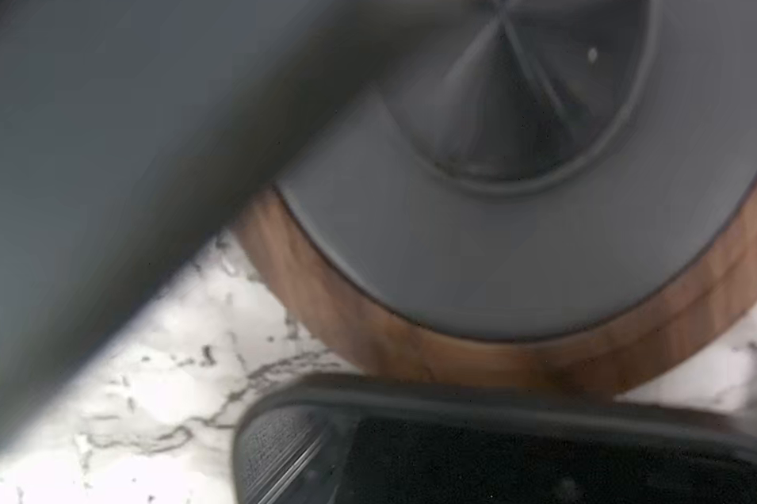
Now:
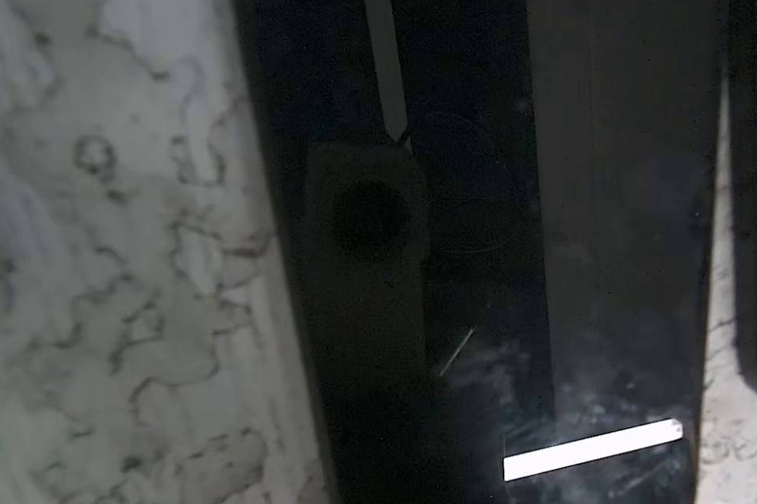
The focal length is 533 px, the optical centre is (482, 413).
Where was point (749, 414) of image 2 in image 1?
out of view
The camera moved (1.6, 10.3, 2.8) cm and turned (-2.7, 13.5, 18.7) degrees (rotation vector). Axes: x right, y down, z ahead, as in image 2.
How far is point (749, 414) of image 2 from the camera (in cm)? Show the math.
In image 1: out of view, so can't triangulate
Estimated depth ≈ 11.5 cm
